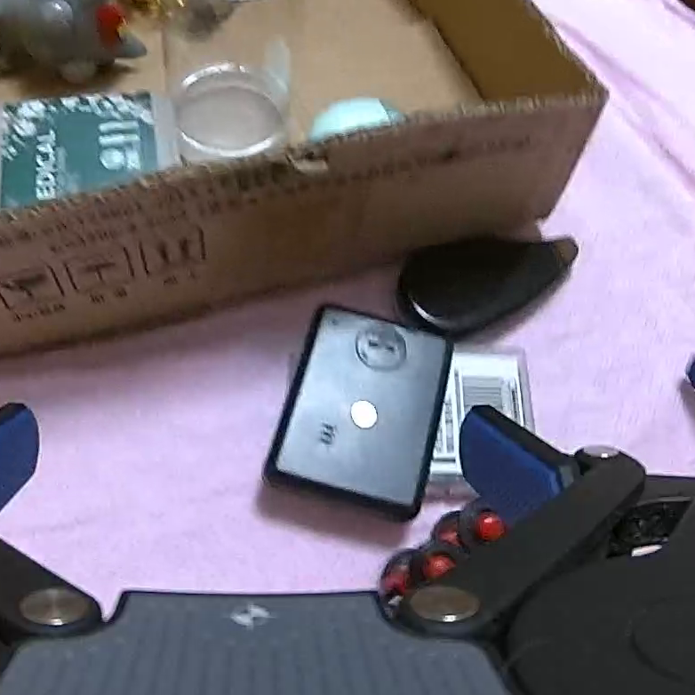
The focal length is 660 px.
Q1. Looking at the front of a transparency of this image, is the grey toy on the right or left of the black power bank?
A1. left

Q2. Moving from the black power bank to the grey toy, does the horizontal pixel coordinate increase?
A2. no

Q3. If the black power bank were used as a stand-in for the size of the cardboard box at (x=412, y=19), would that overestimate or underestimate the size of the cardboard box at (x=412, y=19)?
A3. underestimate

